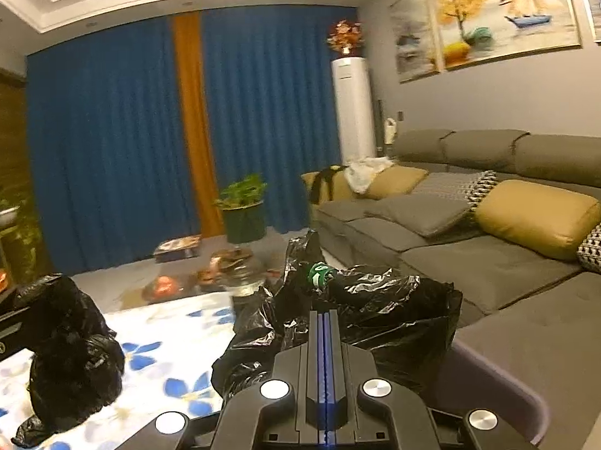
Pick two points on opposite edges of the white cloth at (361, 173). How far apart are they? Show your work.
Actual size ≈ 33.0 cm
Edges: (349, 186), (377, 157)
Size in pixels = √((377 - 349)² + (186 - 157)²) = 40 px
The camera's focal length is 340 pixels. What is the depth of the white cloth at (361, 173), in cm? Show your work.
Depth = focal length · actual size / size in pixels = 340 · 33.0 / 40 = 280.5 cm
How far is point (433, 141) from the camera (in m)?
2.322
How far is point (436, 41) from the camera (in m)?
2.198
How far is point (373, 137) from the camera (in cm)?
318.1
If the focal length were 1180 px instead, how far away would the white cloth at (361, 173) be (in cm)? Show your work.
Depth = focal length · actual size / size in pixels = 1180 · 33.0 / 40 = 973.5 cm
